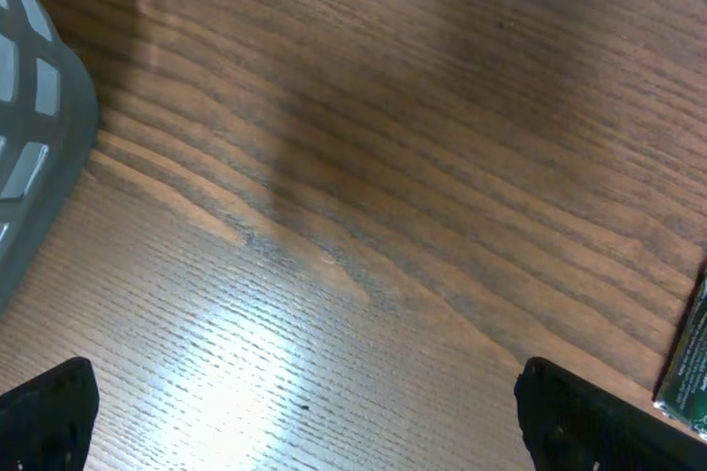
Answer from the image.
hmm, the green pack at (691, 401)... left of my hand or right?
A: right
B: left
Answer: A: right
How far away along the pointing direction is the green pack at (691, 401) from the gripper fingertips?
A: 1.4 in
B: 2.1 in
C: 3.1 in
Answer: B: 2.1 in
